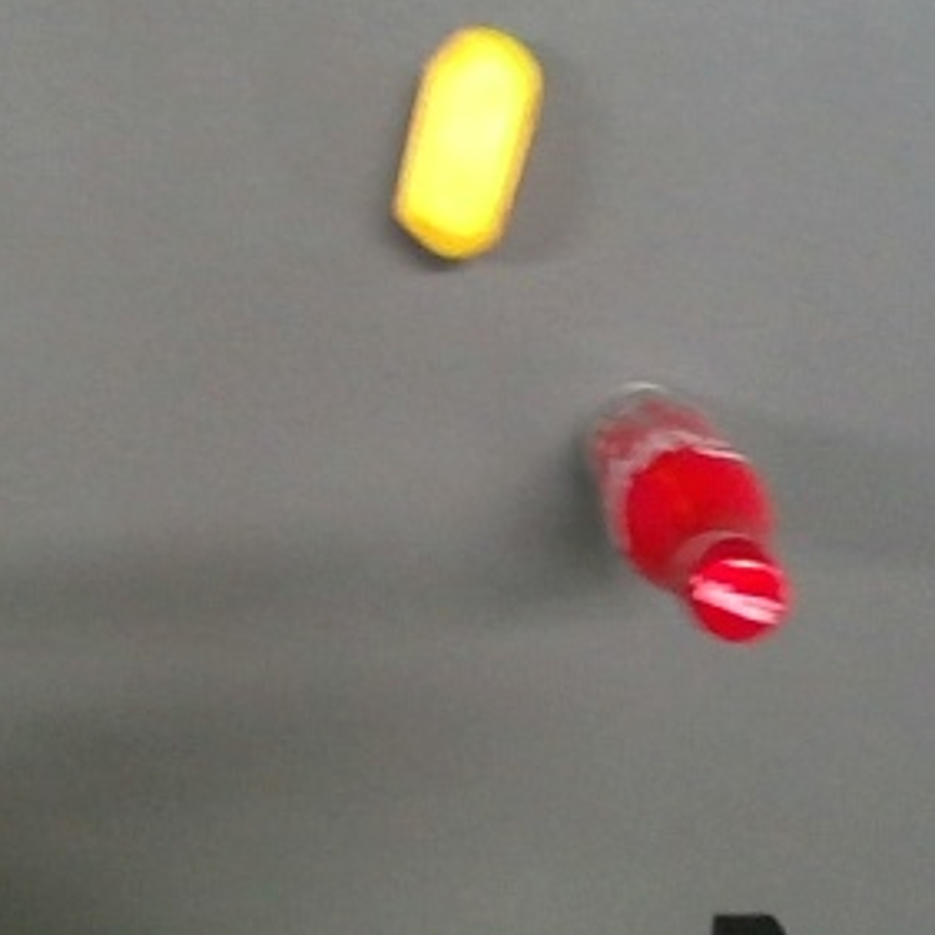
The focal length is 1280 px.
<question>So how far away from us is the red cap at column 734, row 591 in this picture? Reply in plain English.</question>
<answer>The camera is 35.8 centimeters from the red cap at column 734, row 591.</answer>
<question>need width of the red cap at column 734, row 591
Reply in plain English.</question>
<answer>roughly 2.7 centimeters</answer>
